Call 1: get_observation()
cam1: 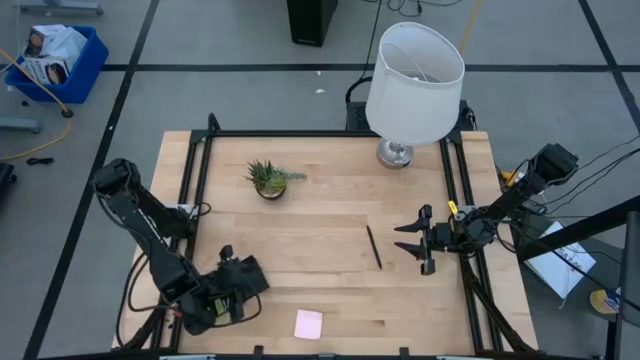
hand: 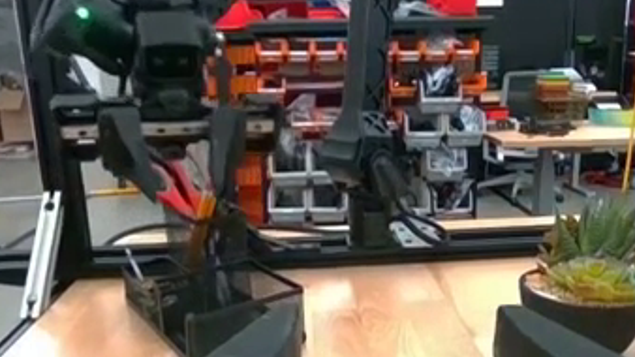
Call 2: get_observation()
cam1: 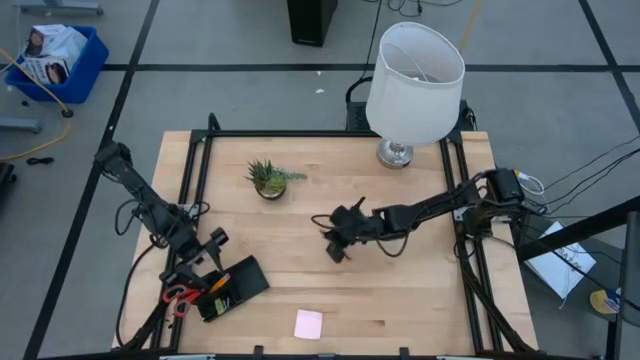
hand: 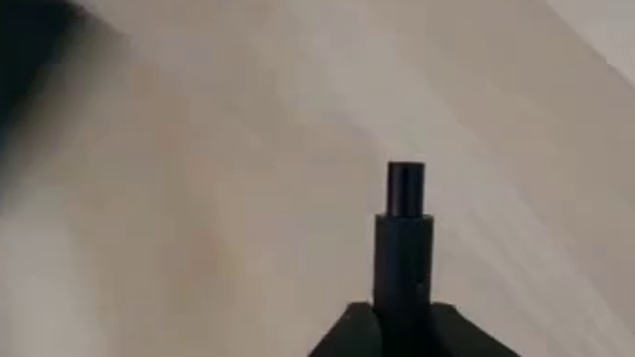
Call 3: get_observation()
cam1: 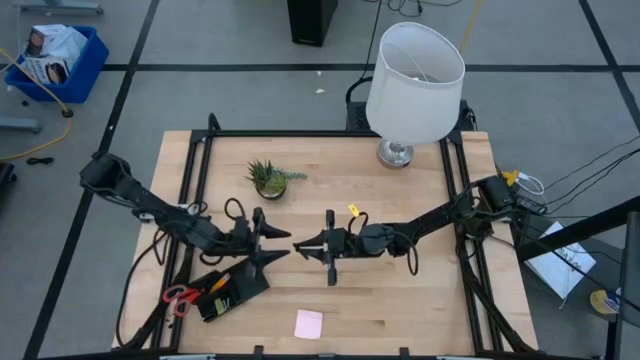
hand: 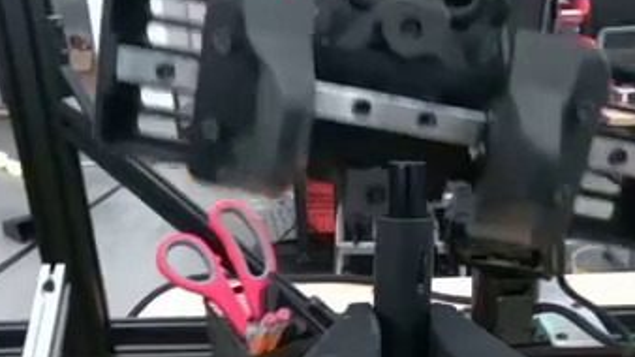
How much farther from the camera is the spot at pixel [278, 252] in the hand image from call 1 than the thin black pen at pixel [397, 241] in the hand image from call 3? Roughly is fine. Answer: 0.63 m
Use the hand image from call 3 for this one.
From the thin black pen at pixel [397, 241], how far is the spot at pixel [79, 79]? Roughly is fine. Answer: Around 0.42 m
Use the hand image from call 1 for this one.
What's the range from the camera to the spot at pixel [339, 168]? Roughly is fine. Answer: Around 0.72 m
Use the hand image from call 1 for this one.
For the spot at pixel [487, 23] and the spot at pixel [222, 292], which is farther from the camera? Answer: The spot at pixel [487, 23]
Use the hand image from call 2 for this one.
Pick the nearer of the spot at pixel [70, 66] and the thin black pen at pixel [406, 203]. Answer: The thin black pen at pixel [406, 203]
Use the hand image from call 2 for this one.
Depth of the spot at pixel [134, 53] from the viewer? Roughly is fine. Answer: Around 0.28 m
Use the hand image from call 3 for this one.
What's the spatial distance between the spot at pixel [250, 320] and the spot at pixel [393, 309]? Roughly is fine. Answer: Around 0.32 m
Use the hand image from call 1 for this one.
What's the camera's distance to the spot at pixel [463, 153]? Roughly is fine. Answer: Around 2.31 m
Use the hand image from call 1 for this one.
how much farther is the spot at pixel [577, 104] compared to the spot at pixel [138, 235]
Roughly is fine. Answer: Around 1.93 m
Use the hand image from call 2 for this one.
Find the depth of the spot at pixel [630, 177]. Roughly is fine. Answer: Around 0.18 m
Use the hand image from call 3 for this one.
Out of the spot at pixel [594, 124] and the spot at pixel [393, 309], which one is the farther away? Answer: The spot at pixel [594, 124]
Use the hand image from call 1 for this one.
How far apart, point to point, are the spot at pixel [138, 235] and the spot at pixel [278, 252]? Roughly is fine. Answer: Around 0.23 m
